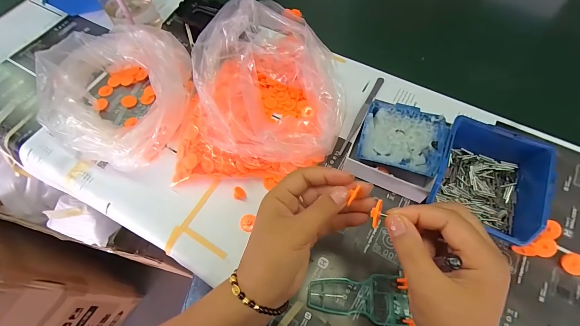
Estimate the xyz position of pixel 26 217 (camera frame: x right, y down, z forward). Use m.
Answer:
(-0.588, 0.120, 0.640)

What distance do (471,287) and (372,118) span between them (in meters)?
0.24

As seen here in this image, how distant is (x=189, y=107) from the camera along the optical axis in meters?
0.42

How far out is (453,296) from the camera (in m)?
0.20

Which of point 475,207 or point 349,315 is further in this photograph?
point 475,207

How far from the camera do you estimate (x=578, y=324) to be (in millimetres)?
320

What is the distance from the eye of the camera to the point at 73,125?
0.39 m

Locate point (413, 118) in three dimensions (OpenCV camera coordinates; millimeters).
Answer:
(164, -59, 394)

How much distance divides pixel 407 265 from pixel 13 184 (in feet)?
2.53

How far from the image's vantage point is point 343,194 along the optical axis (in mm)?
252

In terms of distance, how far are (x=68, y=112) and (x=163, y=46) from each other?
16.4 centimetres

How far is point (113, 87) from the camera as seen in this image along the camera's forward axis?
47.7 cm

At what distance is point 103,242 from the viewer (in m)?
0.51

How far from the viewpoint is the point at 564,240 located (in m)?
0.36

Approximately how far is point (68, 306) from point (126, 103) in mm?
581

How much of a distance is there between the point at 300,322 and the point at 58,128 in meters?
0.39

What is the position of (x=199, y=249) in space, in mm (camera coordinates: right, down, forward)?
(-118, 112, 377)

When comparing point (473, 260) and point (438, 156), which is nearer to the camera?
point (473, 260)

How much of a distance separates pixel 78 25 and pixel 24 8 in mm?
132

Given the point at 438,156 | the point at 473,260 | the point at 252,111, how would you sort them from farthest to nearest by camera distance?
1. the point at 252,111
2. the point at 438,156
3. the point at 473,260

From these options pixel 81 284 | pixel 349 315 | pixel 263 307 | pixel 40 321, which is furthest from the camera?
pixel 81 284

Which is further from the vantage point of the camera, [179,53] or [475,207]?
[179,53]

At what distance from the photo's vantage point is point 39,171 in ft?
1.38
